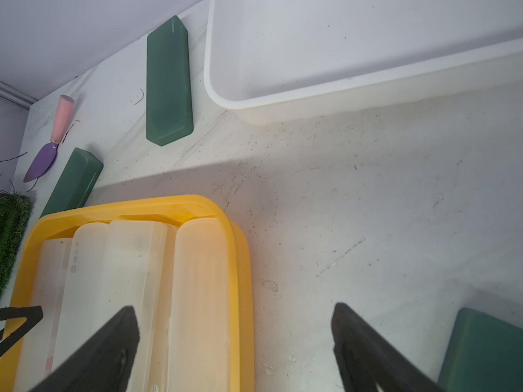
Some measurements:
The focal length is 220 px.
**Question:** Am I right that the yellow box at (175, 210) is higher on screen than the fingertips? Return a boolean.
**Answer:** true

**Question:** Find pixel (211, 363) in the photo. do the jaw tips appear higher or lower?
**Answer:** higher

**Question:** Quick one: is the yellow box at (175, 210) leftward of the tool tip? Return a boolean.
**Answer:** true

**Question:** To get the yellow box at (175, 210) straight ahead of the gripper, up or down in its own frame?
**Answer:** down

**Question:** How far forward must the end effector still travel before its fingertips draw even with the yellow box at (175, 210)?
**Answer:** 5.4in

